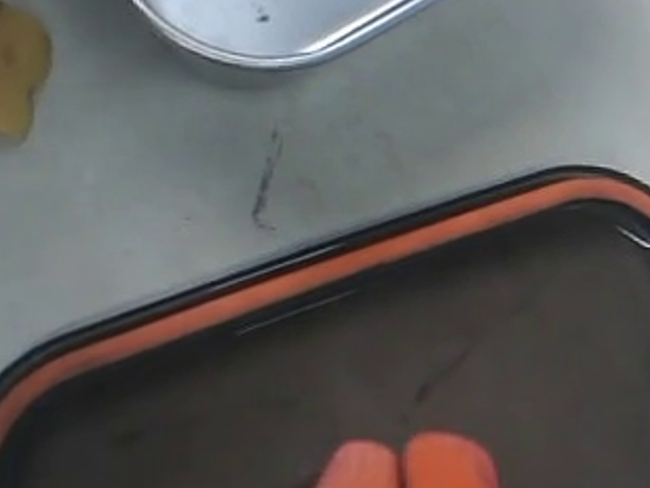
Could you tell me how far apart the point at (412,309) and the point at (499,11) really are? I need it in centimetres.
10 cm
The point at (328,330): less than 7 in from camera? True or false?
false
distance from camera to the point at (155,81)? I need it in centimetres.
30 cm
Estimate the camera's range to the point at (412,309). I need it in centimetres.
30 cm
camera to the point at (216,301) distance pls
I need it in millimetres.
292 mm
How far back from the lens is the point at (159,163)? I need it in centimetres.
30 cm
